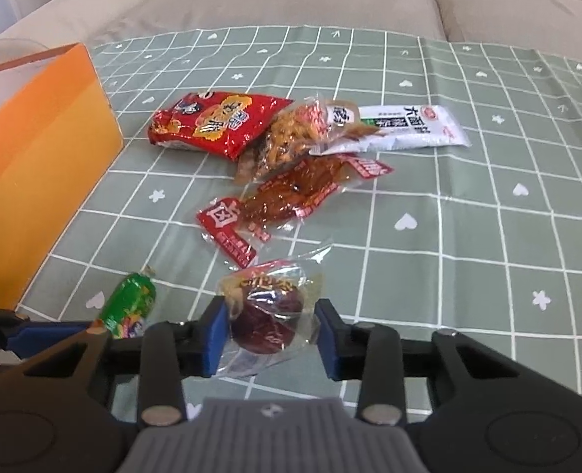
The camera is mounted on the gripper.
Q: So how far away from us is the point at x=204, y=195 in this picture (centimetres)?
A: 28.1 centimetres
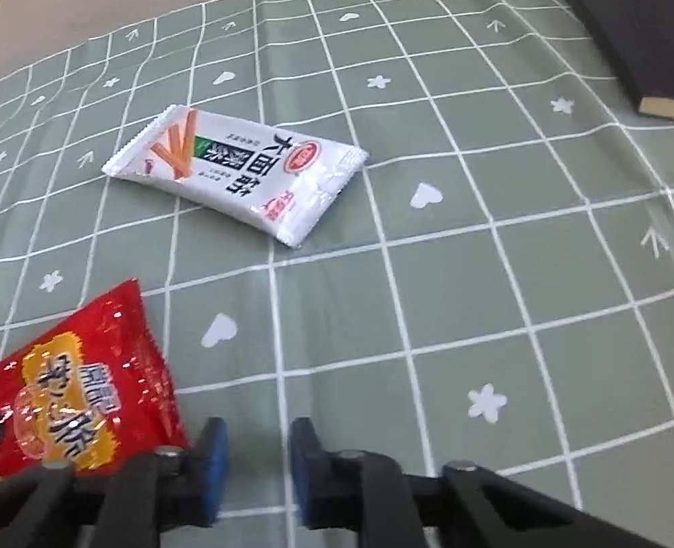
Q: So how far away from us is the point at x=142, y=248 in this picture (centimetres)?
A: 23.3 centimetres
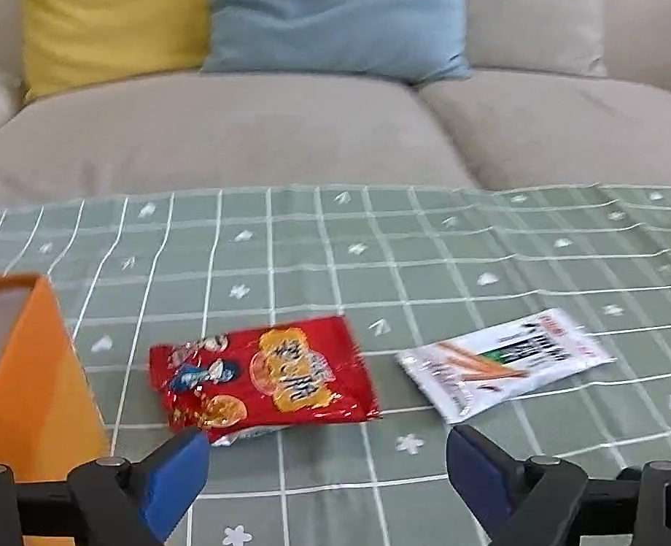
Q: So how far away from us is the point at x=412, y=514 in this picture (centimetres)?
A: 24.9 centimetres
